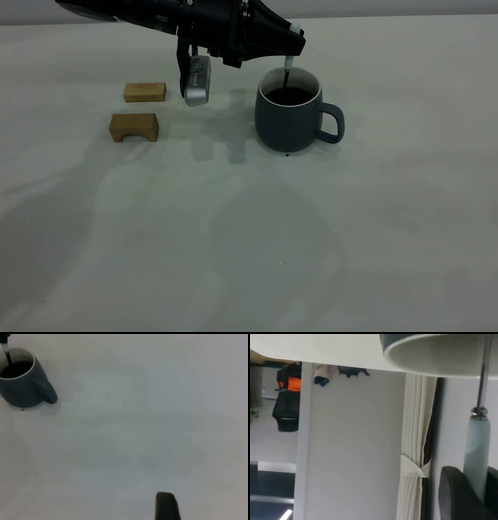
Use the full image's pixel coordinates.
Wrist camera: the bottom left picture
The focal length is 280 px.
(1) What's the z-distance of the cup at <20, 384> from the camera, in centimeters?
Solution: around 51.1cm
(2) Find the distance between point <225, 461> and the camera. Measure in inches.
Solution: around 20.1in
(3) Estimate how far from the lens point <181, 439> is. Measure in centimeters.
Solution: around 53.3cm
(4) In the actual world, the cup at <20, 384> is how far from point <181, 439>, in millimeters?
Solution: around 316mm
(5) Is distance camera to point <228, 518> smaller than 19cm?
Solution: no
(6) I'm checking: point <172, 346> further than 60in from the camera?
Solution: no
